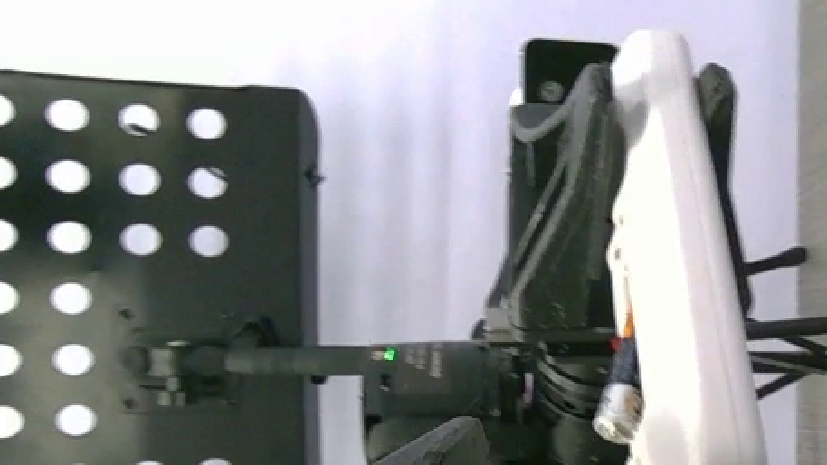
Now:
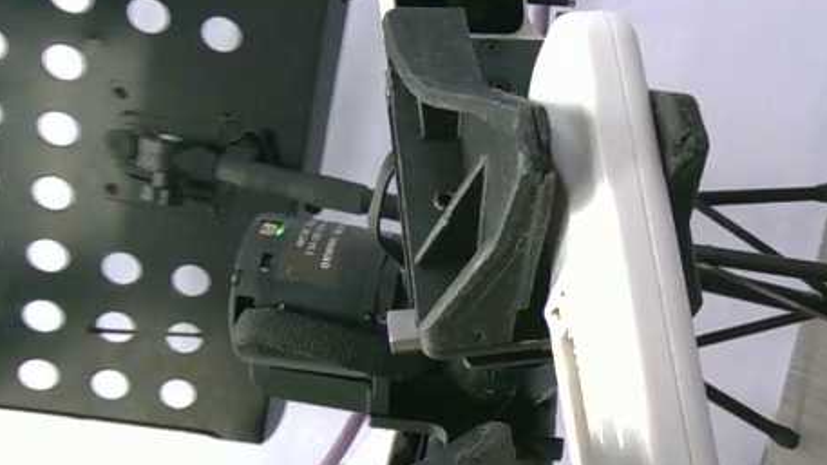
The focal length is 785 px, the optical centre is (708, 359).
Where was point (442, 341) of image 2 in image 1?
moved
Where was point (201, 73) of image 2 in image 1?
[196, 280]
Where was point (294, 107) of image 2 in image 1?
[285, 291]
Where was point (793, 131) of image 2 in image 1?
[746, 210]
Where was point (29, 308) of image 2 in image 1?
out of view
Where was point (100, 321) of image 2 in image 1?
out of view
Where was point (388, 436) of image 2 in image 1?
out of view
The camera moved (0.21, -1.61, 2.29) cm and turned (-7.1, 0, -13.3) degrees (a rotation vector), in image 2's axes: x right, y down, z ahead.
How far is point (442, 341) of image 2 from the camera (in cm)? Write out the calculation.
In image 1: it moved, so can't triangulate
Depth by eye: about 18.8 cm
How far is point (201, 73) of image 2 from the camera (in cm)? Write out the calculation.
In image 1: (196, 280)
Lens distortion: small
Without the rotation = (196, 280) rotated by (7.1, 0, 13.3) degrees = (225, 60)
Disparity in x = 225 - 201 = 24 px
Pixels from centre = 225 - 708 = -483 px
Depth = (focal length * move right - pixels from centre * move ahead) / disparity = (785 * 0.21 - (-483) * 2.29) / 24 = (164.85 - (-1106.07)) / 24 = 1270.92 / 24 = 53.0 cm
